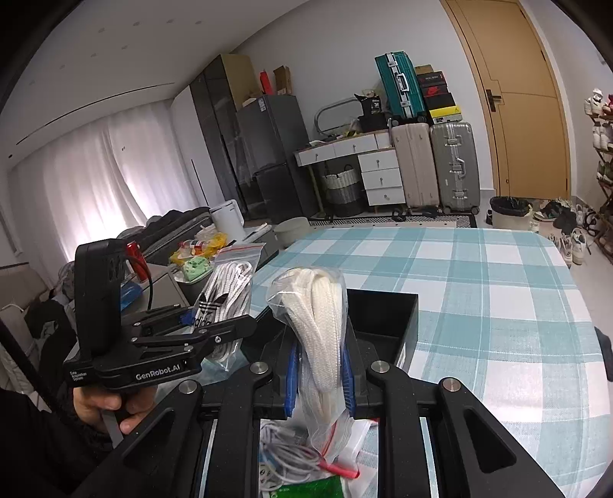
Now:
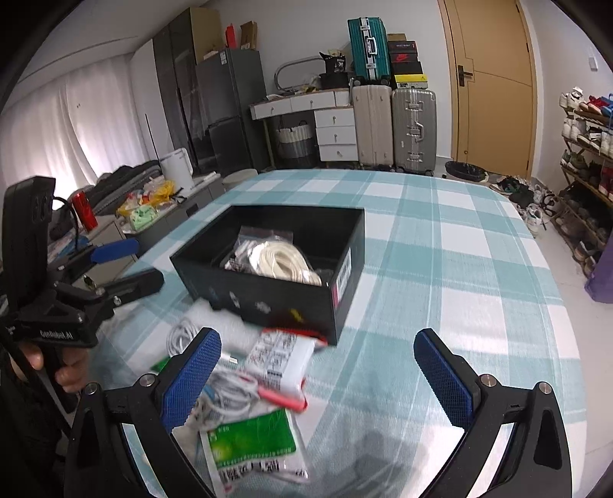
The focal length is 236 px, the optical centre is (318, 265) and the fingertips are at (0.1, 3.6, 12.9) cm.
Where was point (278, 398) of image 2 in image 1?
[335, 468]
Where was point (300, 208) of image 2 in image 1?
[360, 295]
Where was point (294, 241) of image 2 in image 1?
[352, 326]
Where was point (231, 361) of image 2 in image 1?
[296, 437]
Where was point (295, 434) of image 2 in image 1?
[346, 495]
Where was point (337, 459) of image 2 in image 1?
out of view
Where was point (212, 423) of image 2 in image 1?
[274, 484]
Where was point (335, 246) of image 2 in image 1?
[391, 328]
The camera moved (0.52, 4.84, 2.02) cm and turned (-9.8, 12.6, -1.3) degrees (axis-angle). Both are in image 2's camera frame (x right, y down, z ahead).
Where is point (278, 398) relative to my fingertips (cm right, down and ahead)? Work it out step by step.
Same point in image 1: (335, 468)
Lens distortion: too large to triangulate
Depth by eye: about 15.2 cm
Right of the camera: about -2.9 cm
Down from the camera: about 9.8 cm
Offset = (right, down, depth) - fingertips = (-2.9, 9.8, 15.2) - (0.1, 3.6, 12.9) = (-3.0, 6.2, 2.3) cm
Between the fingers? no
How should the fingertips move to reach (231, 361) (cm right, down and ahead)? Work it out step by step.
Same point in image 1: (296, 437)
Lens distortion: too large to triangulate
Depth by eye: about 16.7 cm
Right of the camera: about -6.8 cm
Down from the camera: about 7.6 cm
Offset = (right, down, depth) - fingertips = (-6.8, 7.6, 16.7) - (0.1, 3.6, 12.9) = (-6.9, 4.0, 3.8) cm
Between the fingers? no
